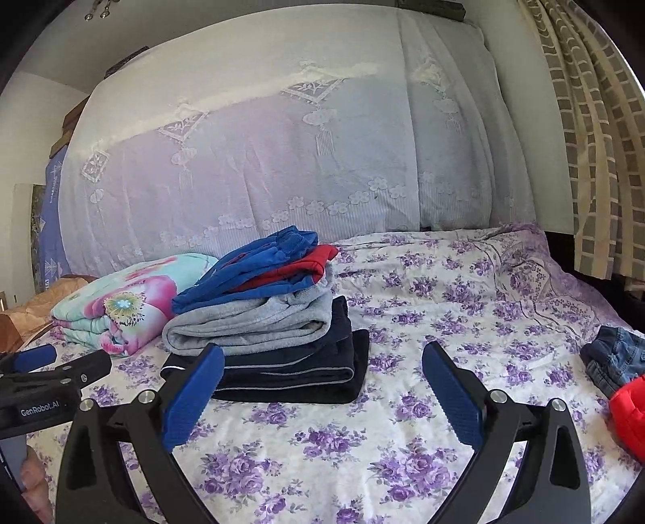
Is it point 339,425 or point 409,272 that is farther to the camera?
point 409,272

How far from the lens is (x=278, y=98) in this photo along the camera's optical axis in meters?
0.620

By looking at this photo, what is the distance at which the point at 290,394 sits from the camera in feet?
0.889

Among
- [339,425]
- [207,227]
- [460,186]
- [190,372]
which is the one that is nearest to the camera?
[190,372]

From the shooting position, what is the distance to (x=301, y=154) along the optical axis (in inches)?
25.22

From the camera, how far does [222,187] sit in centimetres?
67.4

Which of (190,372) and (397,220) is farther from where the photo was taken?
(397,220)

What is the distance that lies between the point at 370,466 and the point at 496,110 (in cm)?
103.1

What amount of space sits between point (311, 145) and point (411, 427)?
2.246 ft

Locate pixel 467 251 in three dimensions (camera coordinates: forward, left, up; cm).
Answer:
(55.2, -36.1, 6.0)

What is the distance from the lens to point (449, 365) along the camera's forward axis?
8.9cm

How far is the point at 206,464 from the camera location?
6.66 inches

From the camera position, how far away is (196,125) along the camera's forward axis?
0.633 m

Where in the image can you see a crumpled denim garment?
(617, 357)

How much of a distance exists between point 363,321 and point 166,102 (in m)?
0.984

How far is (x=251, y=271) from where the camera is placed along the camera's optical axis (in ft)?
1.011

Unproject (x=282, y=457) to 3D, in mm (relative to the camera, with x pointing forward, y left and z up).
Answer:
(185, 39, -171)

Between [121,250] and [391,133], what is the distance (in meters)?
1.022
